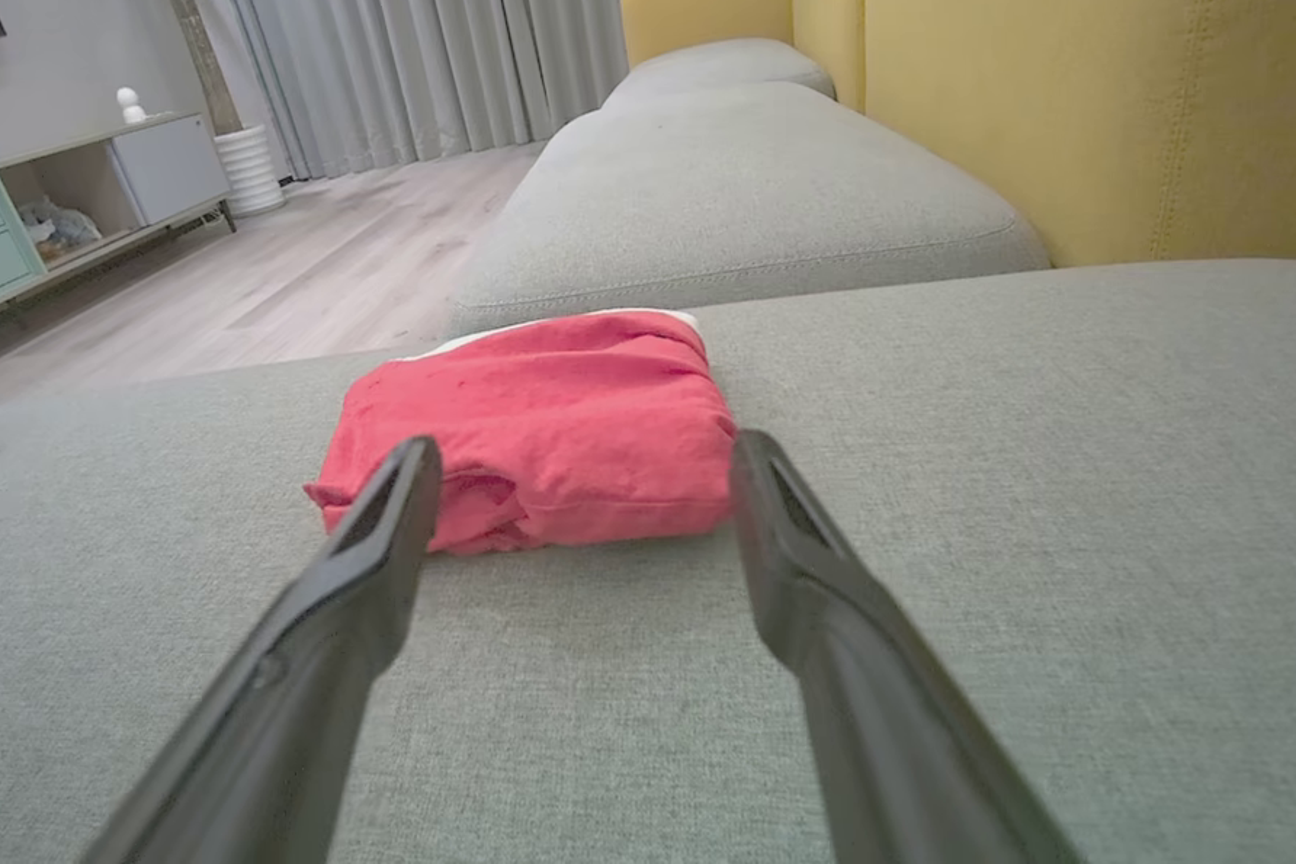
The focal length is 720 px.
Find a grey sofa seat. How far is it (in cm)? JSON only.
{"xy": [731, 193], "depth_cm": 72.6}
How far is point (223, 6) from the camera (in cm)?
355.2
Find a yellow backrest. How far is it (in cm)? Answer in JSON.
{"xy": [1171, 12], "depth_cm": 47.0}
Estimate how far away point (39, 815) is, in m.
0.21
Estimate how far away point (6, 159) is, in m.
2.04
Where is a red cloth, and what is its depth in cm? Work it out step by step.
Position in the image: (570, 408)
Edge pixels: (328, 453), (730, 415)
Span in the image = sqrt((730 - 328)**2 + (453 - 415)**2) = 404 px
Physical span ~ 15.8 cm
Depth = focal length * physical span / span in the image = 720 * 15.8 / 404 = 28.2 cm
